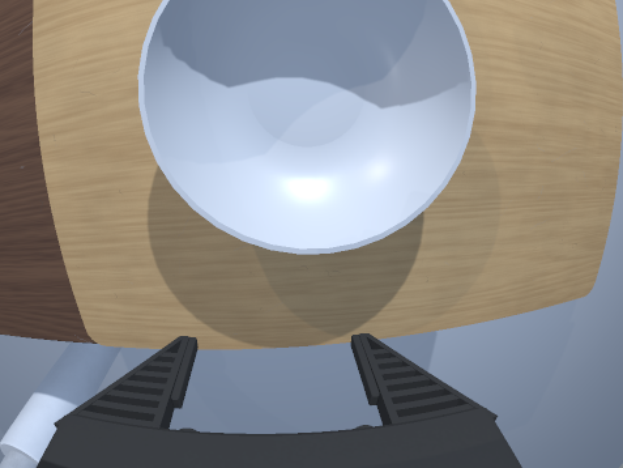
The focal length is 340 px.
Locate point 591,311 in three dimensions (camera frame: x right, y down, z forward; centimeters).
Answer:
(133.1, 37.5, 122.0)

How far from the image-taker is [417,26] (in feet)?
0.52

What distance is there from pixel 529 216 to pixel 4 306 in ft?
1.50

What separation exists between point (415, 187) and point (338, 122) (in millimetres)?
59

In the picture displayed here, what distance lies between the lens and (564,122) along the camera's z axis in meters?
0.21

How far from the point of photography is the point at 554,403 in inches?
56.77

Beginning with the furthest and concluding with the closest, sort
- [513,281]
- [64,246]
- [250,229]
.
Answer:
[513,281]
[64,246]
[250,229]

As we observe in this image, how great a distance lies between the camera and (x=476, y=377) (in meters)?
1.23

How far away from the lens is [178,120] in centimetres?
16.0

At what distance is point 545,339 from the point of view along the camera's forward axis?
4.000 feet

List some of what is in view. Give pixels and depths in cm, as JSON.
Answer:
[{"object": "bowl", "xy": [307, 88], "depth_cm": 18.4}]

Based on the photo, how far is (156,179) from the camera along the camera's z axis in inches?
7.70

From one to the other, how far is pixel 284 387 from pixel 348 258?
3.412 ft

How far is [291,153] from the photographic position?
0.20m

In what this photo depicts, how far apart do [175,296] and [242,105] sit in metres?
0.14

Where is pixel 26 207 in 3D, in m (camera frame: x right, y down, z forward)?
(-0.209, -0.018, 0.190)

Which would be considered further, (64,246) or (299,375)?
(299,375)

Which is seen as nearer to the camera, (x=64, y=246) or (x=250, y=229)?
(x=250, y=229)
